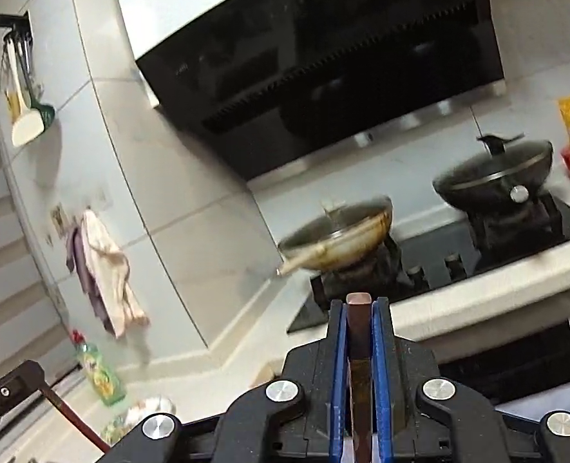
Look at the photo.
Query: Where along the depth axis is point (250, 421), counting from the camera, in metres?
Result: Roughly 0.07 metres.
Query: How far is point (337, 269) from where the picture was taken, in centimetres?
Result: Roughly 107 centimetres.
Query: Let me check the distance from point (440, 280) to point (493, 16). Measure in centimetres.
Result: Roughly 85 centimetres.
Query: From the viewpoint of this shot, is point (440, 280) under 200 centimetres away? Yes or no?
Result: Yes.
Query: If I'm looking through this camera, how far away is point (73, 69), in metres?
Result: Roughly 0.84 metres.
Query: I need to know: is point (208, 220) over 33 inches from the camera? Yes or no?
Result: Yes.
